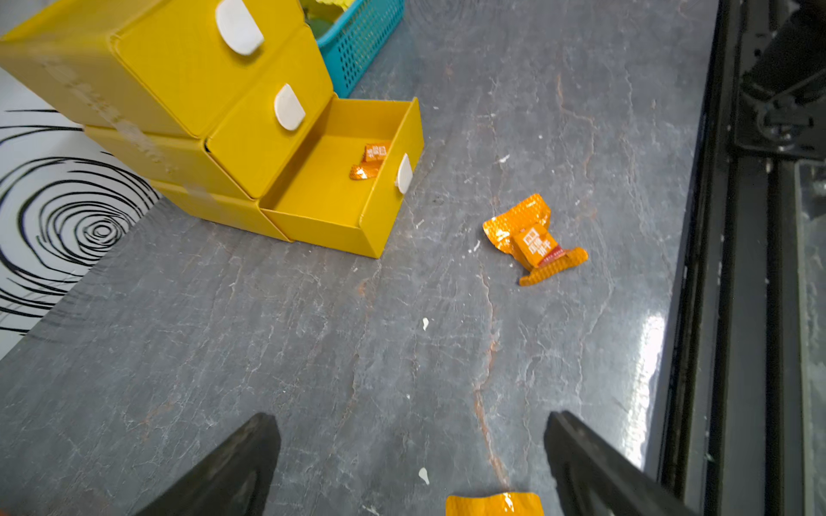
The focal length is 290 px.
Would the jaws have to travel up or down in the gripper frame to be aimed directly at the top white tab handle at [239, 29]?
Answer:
up
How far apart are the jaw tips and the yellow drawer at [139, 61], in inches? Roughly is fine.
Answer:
11 in
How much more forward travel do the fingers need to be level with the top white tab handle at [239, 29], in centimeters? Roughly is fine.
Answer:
24 cm
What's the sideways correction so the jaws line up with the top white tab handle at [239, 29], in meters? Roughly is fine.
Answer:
left by 0.15 m
